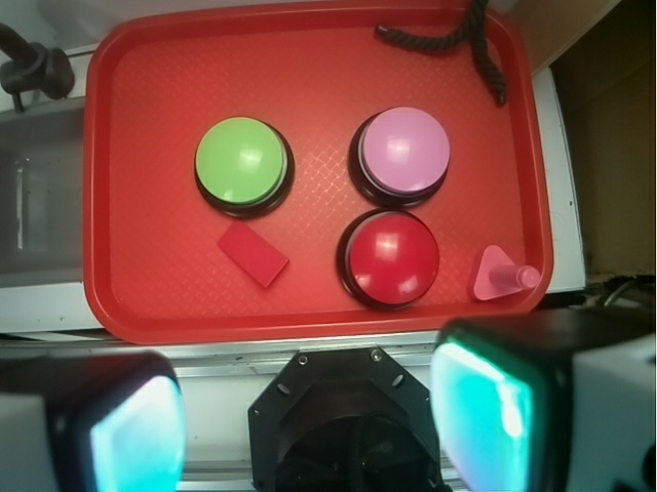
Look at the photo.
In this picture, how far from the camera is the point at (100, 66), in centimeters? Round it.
Close to 30 centimeters.
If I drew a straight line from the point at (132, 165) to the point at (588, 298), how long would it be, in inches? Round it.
They're about 17 inches apart.
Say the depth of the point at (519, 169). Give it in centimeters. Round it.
About 30 centimeters.
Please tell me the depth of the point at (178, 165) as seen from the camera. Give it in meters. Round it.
About 0.30 meters.
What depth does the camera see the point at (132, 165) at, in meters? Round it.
0.30 meters from the camera.
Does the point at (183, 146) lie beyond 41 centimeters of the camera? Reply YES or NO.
NO
